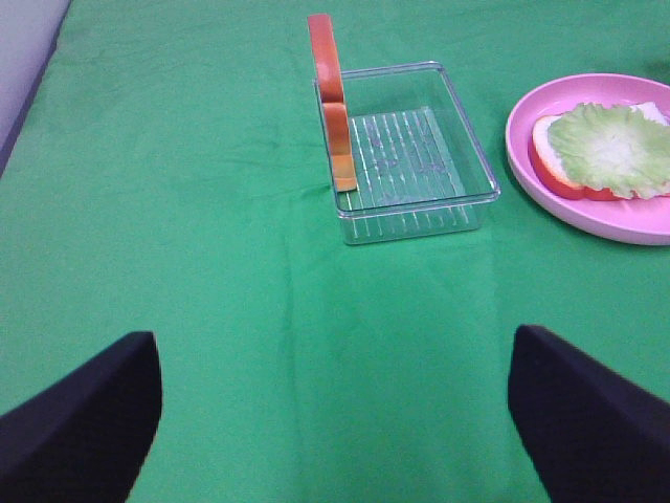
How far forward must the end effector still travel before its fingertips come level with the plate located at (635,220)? 310 mm.
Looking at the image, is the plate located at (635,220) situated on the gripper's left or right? Easy: right.
